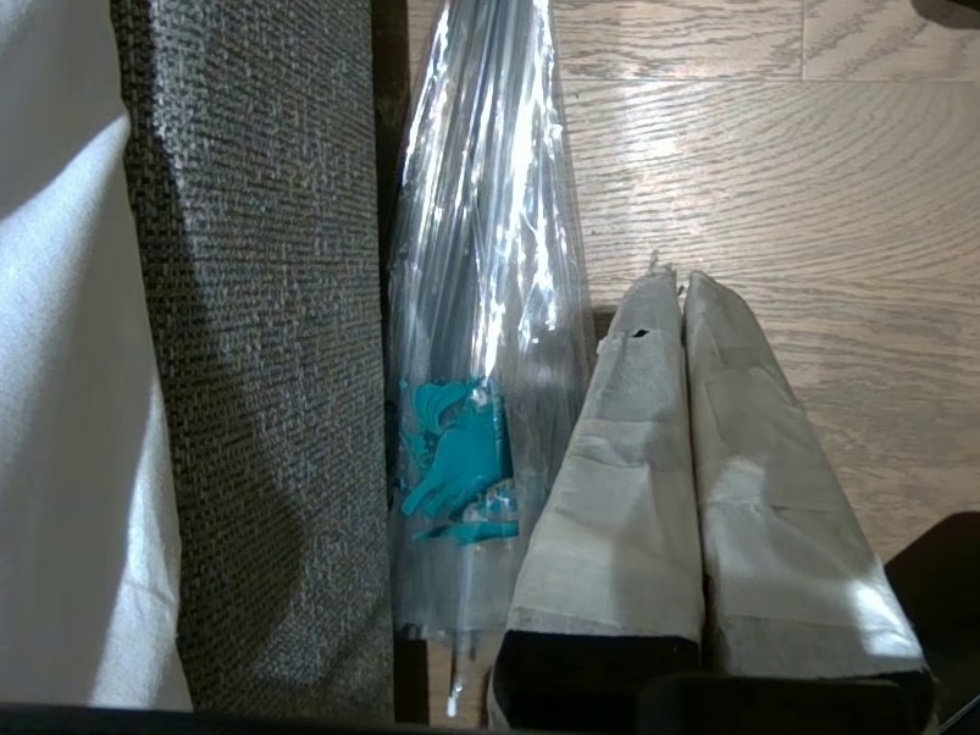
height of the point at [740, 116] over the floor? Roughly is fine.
Roughly 0 inches
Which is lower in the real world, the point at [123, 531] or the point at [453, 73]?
The point at [453, 73]
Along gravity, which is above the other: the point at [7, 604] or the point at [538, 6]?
The point at [7, 604]
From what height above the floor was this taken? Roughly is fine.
Roughly 21 inches
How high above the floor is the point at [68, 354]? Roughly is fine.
Roughly 14 inches
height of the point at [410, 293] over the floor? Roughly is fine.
Roughly 3 inches
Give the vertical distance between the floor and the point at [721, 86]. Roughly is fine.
Roughly 0 inches
